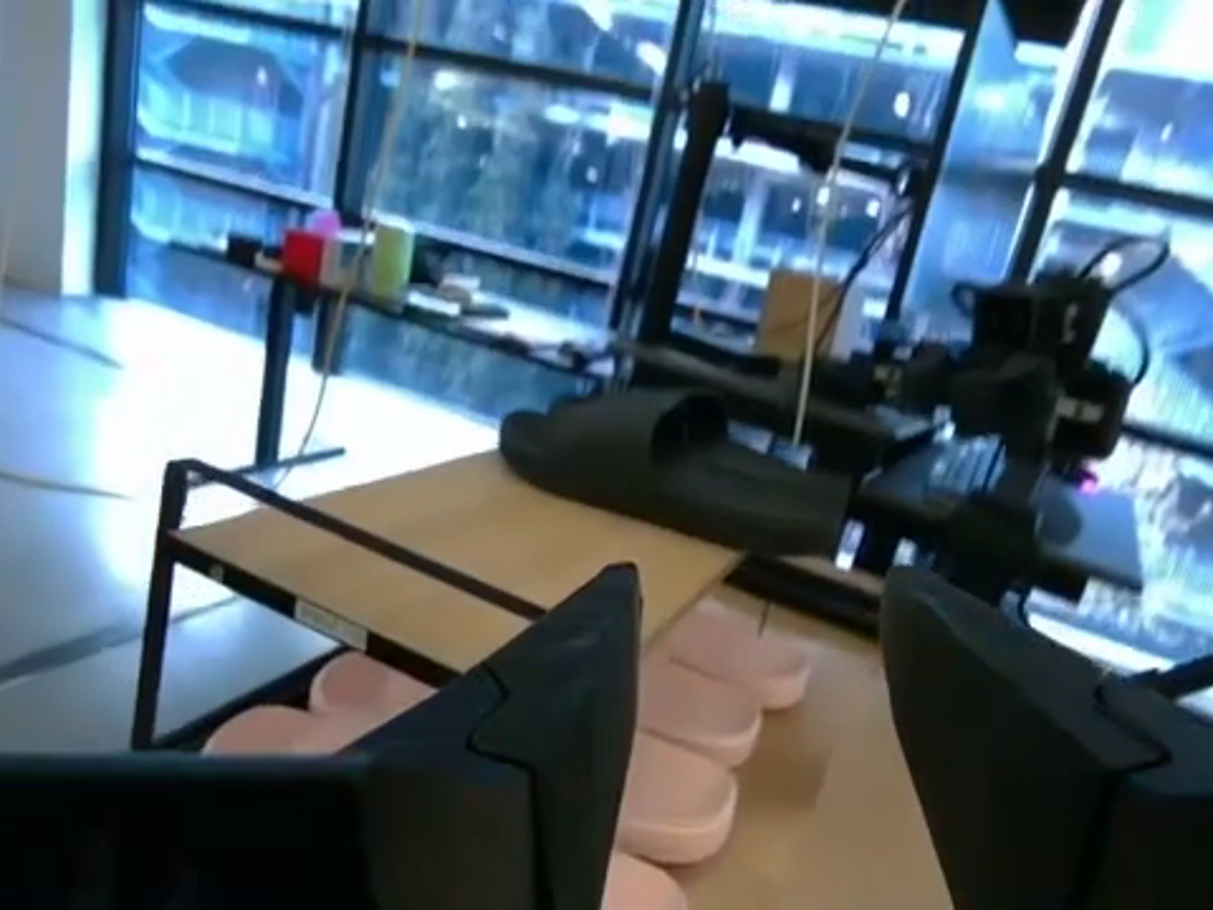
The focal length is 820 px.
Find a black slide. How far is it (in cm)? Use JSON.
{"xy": [630, 451], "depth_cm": 50.8}
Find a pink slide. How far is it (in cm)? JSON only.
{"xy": [713, 643], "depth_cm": 65.3}
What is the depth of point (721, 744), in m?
0.524
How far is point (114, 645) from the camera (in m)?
1.868
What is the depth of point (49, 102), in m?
3.799
